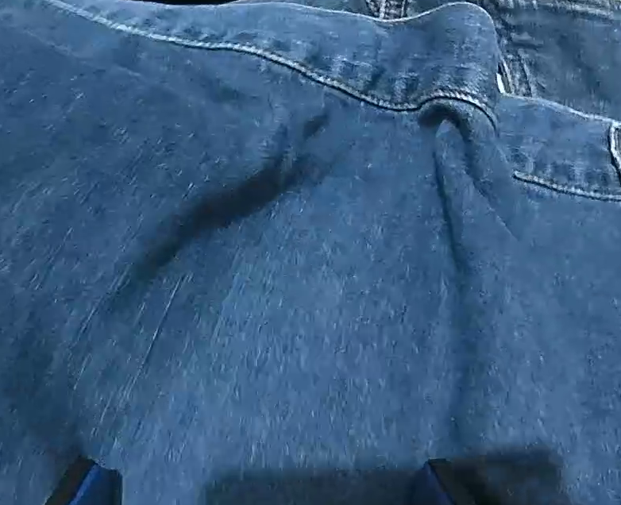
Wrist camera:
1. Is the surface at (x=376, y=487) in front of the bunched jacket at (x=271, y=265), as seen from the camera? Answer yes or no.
Yes.
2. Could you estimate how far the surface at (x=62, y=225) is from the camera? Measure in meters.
Looks like 0.110 m.
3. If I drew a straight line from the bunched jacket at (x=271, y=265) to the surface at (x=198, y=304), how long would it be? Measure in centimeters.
Just about 2.0 cm.
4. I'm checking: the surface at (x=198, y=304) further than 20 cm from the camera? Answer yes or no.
No.
